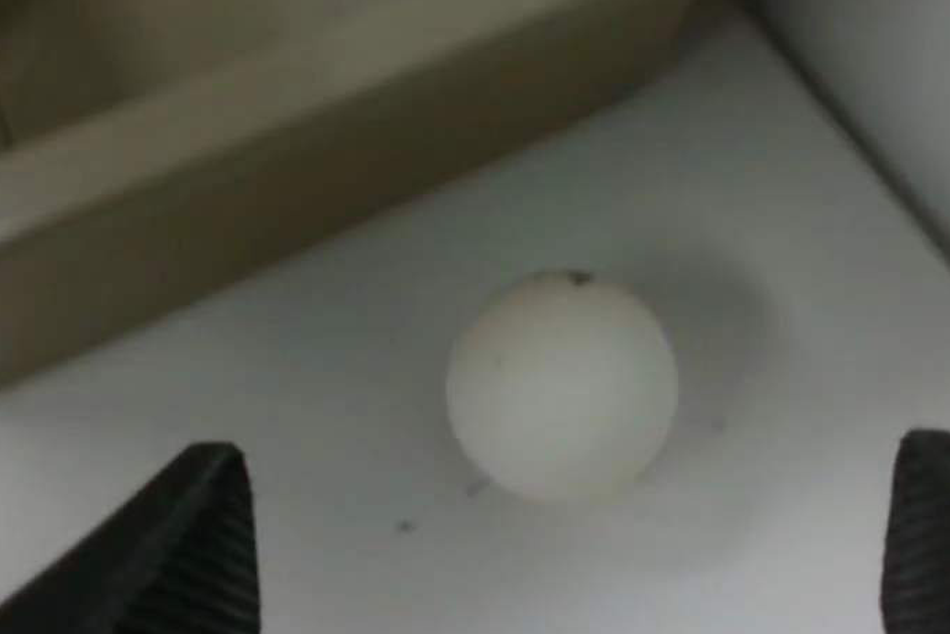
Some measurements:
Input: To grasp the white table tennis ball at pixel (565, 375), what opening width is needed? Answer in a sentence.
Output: The real-world width of the white table tennis ball at pixel (565, 375) is close to 38 millimetres.
